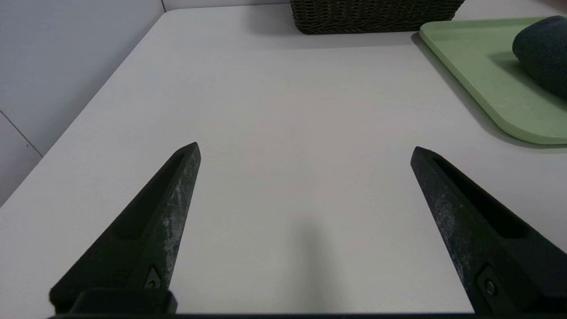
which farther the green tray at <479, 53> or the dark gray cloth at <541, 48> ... The green tray.
